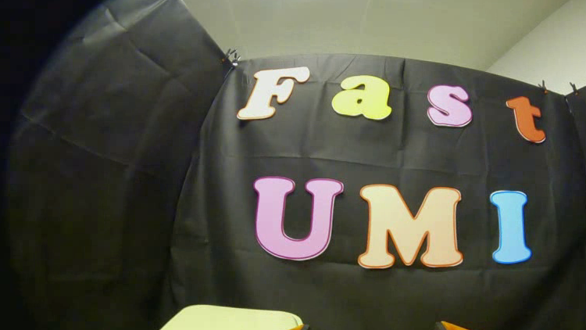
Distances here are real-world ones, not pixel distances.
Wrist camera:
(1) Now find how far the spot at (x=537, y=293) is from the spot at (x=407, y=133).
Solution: Estimated: 31.6 inches.
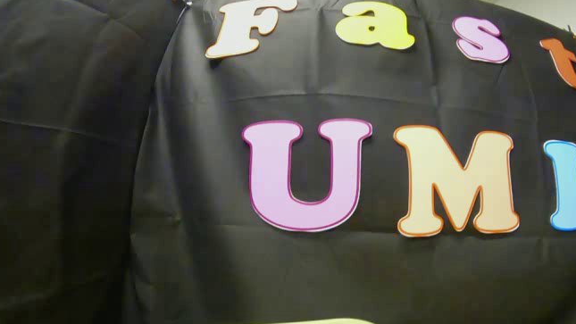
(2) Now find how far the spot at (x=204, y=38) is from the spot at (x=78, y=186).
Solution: Estimated: 24.6 inches.
